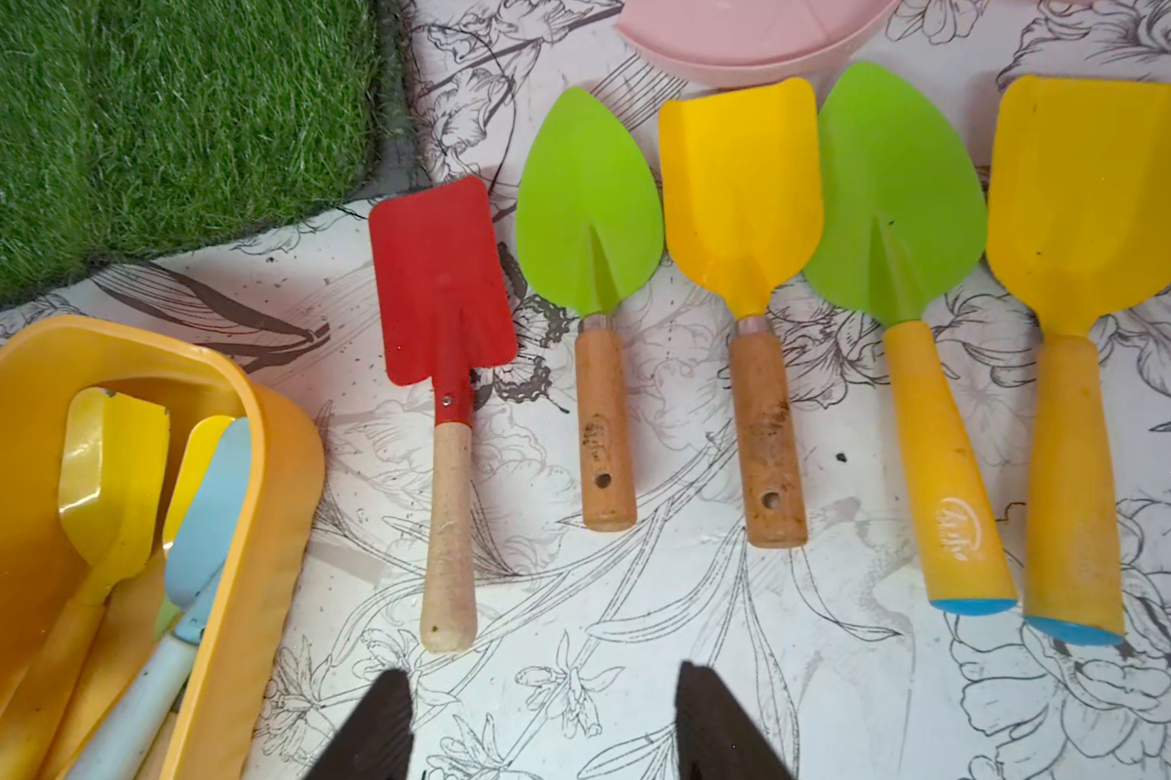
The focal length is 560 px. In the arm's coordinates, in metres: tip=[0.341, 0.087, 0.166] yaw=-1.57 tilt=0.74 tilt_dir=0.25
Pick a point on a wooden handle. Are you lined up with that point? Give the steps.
Wooden handle: at (766, 442)
Going straight down, the gripper lands at: (625, 603)
Gap right in the image ≈ 0.058 m
Gap up in the image ≈ 0.059 m
Image right, in the arm's axes = (cos(yaw), sin(yaw)) = (cos(-1.57), sin(-1.57)) = (0.001, -1.000)
Image up, in the arm's axes = (-sin(yaw), cos(yaw)) = (1.000, 0.001)
Move = gap right · image right + gap up · image up = 0.058 · (0.001, -1.000) + 0.059 · (1.000, 0.001) = (0.059, -0.058) m
New position = tip + move = (0.341, 0.087) + (0.059, -0.058) = (0.400, 0.029) m
Length of the move = √(0.059² + (-0.058)²) = 0.083 m
Lined up (within 0.02 m)? 0.083 ≥ 0.02, so no
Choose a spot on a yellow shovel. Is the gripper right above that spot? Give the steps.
Yellow shovel: at (1104, 151)
Going straight down, the gripper lands at: (625, 603)
Gap right in the image ≈ 0.194 m
Gap up in the image ≈ 0.166 m
Image right, in the arm's axes = (cos(yaw), sin(yaw)) = (cos(-1.57), sin(-1.57)) = (0.001, -1.000)
Image up, in the arm's axes = (-sin(yaw), cos(yaw)) = (1.000, 0.001)
Move = gap right · image right + gap up · image up = 0.194 · (0.001, -1.000) + 0.166 · (1.000, 0.001) = (0.166, -0.194) m
New position = tip + move = (0.341, 0.087) + (0.166, -0.194) = (0.507, -0.107) m
Length of the move = √(0.166² + (-0.194)²) = 0.255 m
Lined up (within 0.02 m)? 0.255 ≥ 0.02, so no
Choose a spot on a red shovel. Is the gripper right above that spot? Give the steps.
Red shovel: at (438, 269)
Going straight down, the gripper lands at: (625, 603)
Gap right in the image ≈ -0.087 m
Gap up in the image ≈ 0.145 m
Image right, in the arm's axes = (cos(yaw), sin(yaw)) = (cos(-1.57), sin(-1.57)) = (0.001, -1.000)
Image up, in the arm's axes = (-sin(yaw), cos(yaw)) = (1.000, 0.001)
Move = gap right · image right + gap up · image up = -0.087 · (0.001, -1.000) + 0.145 · (1.000, 0.001) = (0.145, 0.087) m
New position = tip + move = (0.341, 0.087) + (0.145, 0.087) = (0.486, 0.174) m
Length of the move = √(0.145² + 0.087²) = 0.169 m
Lined up (within 0.02 m)? 0.169 ≥ 0.02, so no
